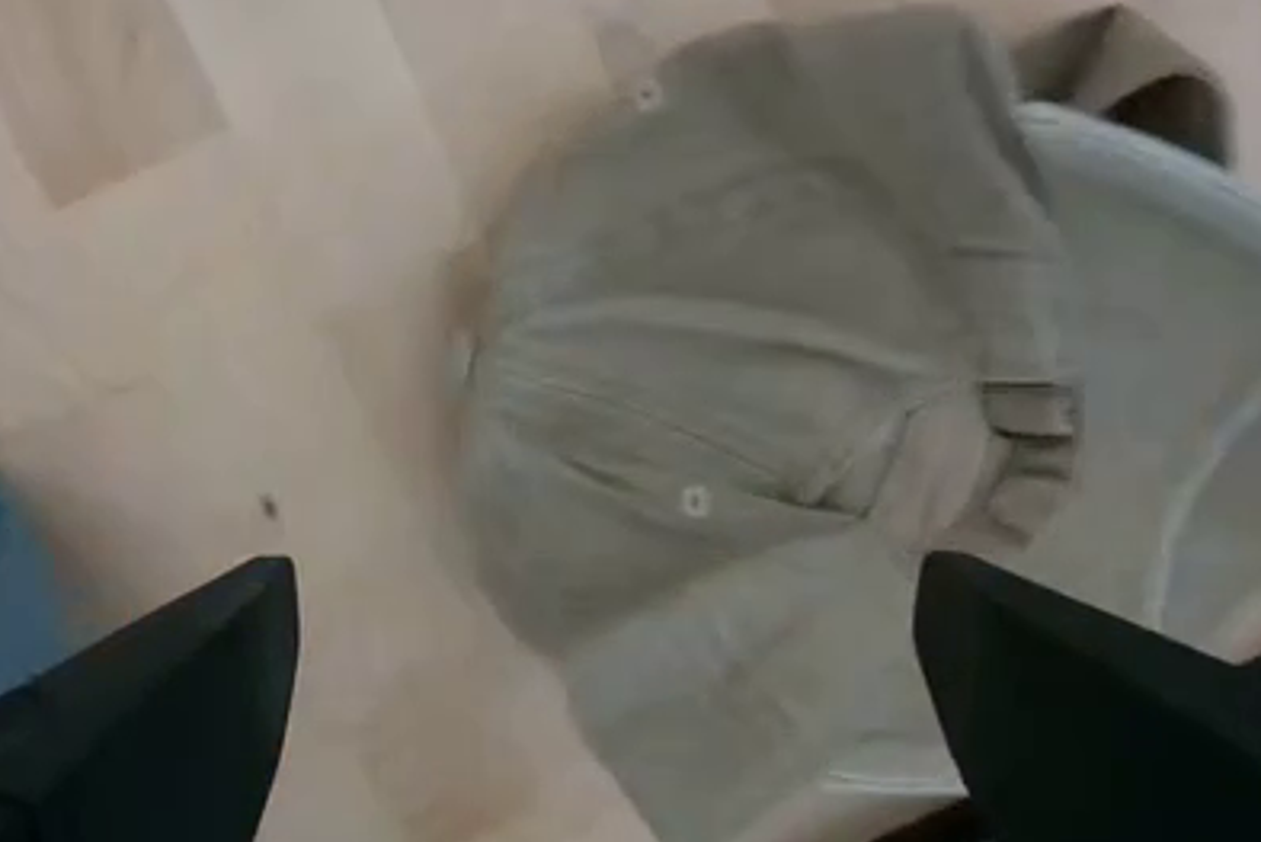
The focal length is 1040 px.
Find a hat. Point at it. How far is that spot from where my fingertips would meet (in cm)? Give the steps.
Where the fingertips would meet: pixel (600, 599), depth ~ 10.9 cm
Hat: pixel (868, 344), depth ~ 26.5 cm
Ahead = object depth - fingertip depth = 26.5 - 10.9 = 15.6 cm
Right of the fingertips ~ 8.4 cm
Down from the fingertips ~ -3.9 cm
Straight-line distance = sqrt(ahead**2 + right**2 + down**2) = sqrt(15.6**2 + 8.4**2 + (-3.9)**2) = 18.1 cm
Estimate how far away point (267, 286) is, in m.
0.26
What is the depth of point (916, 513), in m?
0.28
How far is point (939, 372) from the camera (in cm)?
27.3
